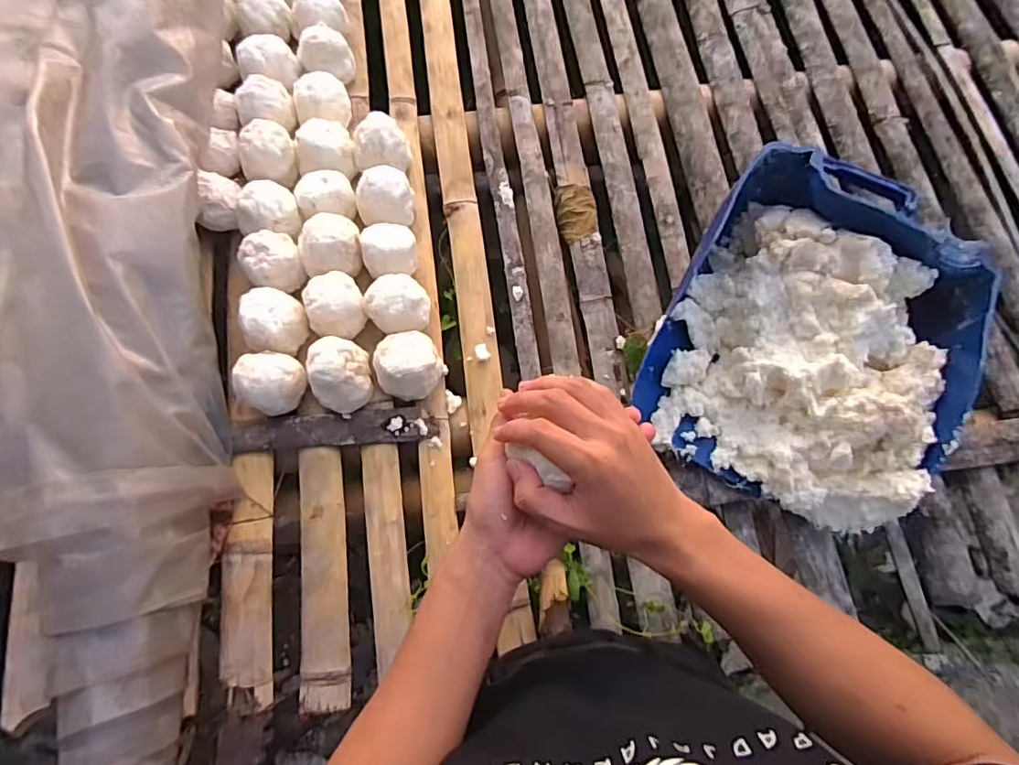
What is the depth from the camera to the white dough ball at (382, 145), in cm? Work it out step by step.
Edges: (377, 111), (377, 166)
Actual size across the line of sight ≈ 7.2 cm
Size in the image = 166 - 111 = 55 px
Focal length ≈ 560 px
Depth = focal length × actual size / size in the image = 560 × 7.2 / 55 = 73.3 cm
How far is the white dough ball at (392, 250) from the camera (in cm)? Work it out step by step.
Edges: (361, 250), (417, 250)
Actual size across the line of sight ≈ 6.8 cm
Size in the image = 417 - 361 = 56 px
Depth = focal length × actual size / size in the image = 560 × 6.8 / 56 = 68.0 cm
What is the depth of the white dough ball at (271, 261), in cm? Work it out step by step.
Edges: (237, 260), (301, 261)
Actual size across the line of sight ≈ 7.5 cm
Size in the image = √((301 - 237)² + (261 - 260)²) = 64 px
Depth = focal length × actual size / size in the image = 560 × 7.5 / 64 = 65.6 cm
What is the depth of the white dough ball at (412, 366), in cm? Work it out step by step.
Edges: (372, 366), (443, 366)
Actual size across the line of sight ≈ 8.1 cm
Size in the image = 443 - 372 = 71 px
Depth = focal length × actual size / size in the image = 560 × 8.1 / 71 = 63.9 cm
